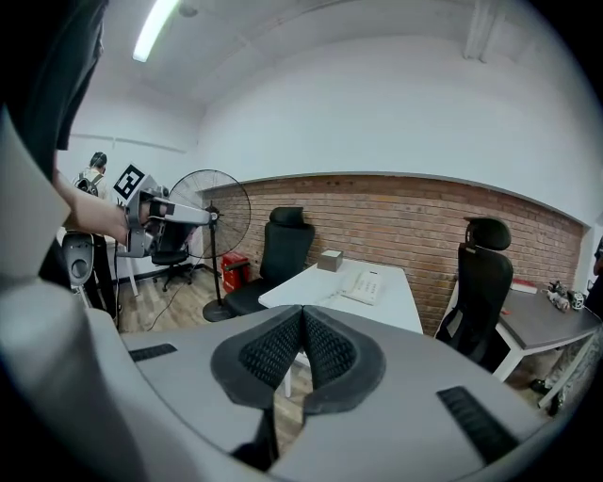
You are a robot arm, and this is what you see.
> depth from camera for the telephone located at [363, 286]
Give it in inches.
I'd say 23.7 inches.
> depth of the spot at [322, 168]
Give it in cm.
Roughly 106.7 centimetres.
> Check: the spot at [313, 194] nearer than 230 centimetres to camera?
Yes
